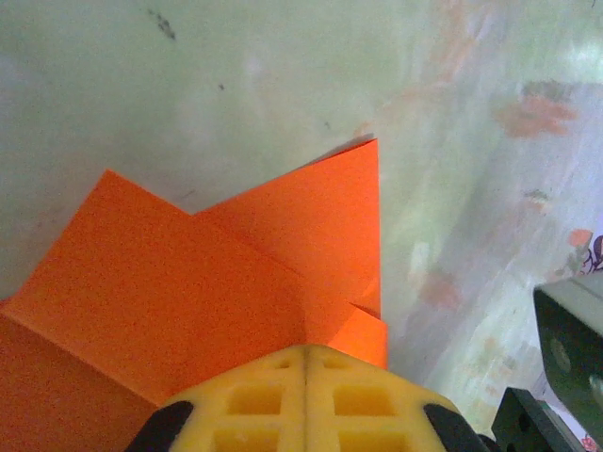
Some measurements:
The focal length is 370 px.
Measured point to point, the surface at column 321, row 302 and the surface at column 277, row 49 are 5.7 cm apart.
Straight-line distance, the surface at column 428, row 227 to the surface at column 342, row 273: 4.7 cm.
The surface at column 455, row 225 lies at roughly 14.4 cm from the camera.
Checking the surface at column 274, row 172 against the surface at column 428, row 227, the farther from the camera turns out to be the surface at column 428, row 227.
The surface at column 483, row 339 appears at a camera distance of 22.5 cm.
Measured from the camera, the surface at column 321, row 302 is 9.1 cm away.
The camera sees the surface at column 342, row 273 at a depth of 9.5 cm.
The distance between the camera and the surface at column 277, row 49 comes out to 6.4 cm.
